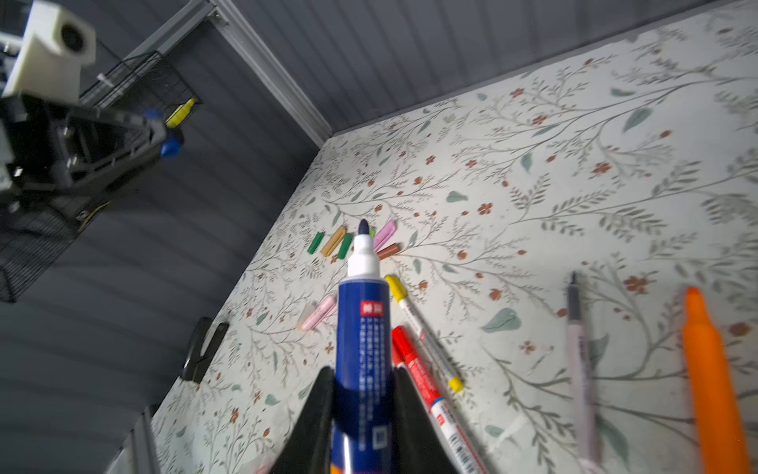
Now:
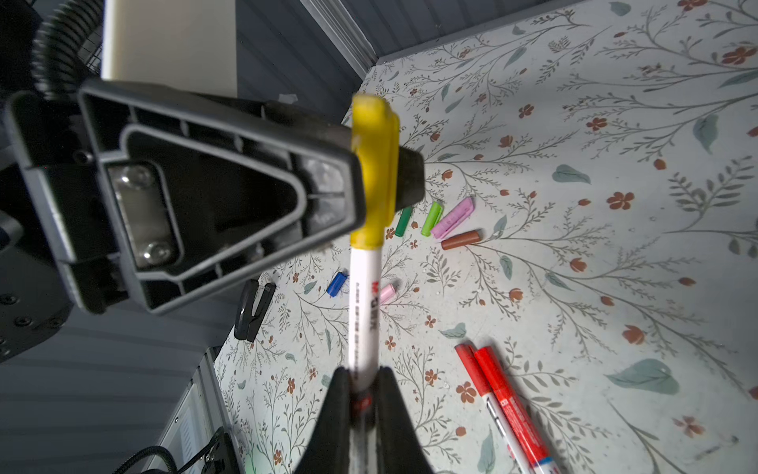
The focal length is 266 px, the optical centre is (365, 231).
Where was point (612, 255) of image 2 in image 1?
[481, 244]
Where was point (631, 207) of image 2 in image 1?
[491, 212]
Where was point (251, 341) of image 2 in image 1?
[197, 384]
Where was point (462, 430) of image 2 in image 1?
hidden
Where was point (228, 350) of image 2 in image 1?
[170, 400]
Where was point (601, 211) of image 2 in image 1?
[474, 217]
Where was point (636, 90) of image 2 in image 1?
[491, 142]
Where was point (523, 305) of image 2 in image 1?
[428, 291]
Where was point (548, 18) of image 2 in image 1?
[443, 103]
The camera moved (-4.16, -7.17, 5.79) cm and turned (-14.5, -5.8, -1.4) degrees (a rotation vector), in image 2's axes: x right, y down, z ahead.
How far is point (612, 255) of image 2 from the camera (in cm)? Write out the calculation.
In image 1: (481, 244)
Lens distortion: small
Corrected for the turn = (481, 244) rotated by (14.5, 5.8, 1.4) degrees = (518, 178)
Disparity in x = 518 − 612 = -94 px
Pixels from centre = 518 − 365 = 153 px
Depth = (focal length × move right − pixels from centre × move ahead) ÷ disparity = (266 × (-4.16) − 153 × 5.79) ÷ (-94) = (-1106.56 − 885.87) ÷ (-94) = -1992.43 ÷ (-94) = 21.2 cm
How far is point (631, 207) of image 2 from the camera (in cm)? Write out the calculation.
In image 1: (491, 212)
Lens distortion: small
Corrected for the turn = (491, 212) rotated by (14.5, 5.8, 1.4) degrees = (535, 142)
Disparity in x = 535 − 631 = -96 px
Pixels from centre = 535 − 365 = 170 px
Depth = (focal length × move right − pixels from centre × move ahead) ÷ disparity = (266 × (-4.16) − 170 × 5.79) ÷ (-96) = (-1106.56 − 984.3) ÷ (-96) = -2090.86 ÷ (-96) = 21.8 cm
